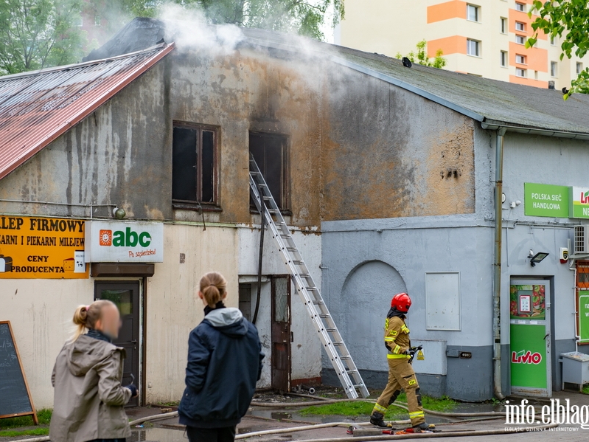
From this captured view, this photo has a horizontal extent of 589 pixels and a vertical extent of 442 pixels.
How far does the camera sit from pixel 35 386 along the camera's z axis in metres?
12.7

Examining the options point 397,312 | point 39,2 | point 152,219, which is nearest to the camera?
point 397,312

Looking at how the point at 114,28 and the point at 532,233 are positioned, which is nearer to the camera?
the point at 532,233

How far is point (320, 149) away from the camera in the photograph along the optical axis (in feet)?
56.9

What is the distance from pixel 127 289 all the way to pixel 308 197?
4.57 m

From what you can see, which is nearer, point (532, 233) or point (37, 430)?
point (37, 430)

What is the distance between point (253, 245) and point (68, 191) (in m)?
3.94

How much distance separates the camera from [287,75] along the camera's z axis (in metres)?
16.7

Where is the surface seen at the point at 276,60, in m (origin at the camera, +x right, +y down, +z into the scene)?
(-0.35, -3.14, 16.53)

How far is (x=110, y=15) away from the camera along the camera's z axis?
30.6m

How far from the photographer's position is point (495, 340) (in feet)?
48.3

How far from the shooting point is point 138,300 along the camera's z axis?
1420cm

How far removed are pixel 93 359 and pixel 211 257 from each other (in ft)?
29.9

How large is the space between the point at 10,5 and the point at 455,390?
72.7ft

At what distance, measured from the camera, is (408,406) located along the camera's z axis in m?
11.3

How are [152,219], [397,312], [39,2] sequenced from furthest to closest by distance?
[39,2]
[152,219]
[397,312]

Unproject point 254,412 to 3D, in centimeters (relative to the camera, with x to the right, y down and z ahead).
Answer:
(-64, 309, 1361)

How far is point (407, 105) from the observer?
15848 mm

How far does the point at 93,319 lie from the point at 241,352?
1.12m

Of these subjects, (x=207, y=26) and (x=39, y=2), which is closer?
(x=207, y=26)

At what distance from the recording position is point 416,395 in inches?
441

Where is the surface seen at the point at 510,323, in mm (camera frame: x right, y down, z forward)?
(3905, 1853, 15296)

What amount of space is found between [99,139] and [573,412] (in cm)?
883
